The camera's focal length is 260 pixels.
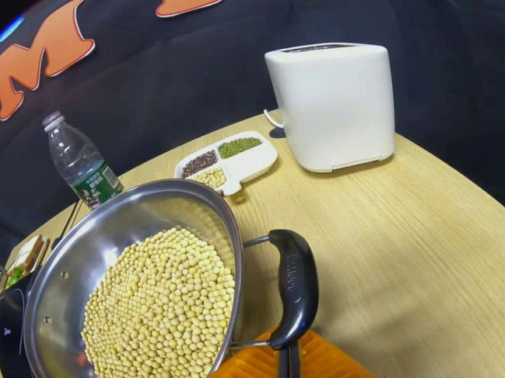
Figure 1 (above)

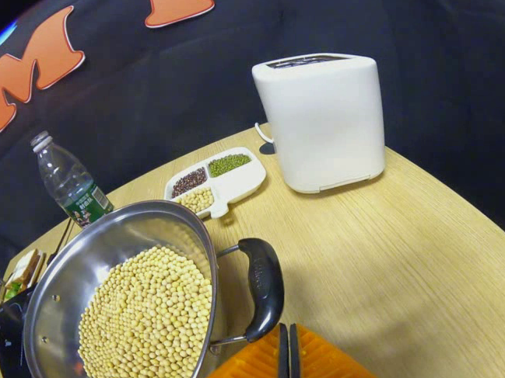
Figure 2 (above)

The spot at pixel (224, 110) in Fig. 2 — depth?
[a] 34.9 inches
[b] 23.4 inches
[b] 23.4 inches
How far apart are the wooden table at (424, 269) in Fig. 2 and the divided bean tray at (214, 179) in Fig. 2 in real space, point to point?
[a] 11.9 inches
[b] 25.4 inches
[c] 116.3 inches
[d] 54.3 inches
[a] 11.9 inches
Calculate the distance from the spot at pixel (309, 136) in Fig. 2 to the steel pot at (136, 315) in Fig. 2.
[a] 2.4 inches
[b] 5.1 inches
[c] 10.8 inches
[c] 10.8 inches
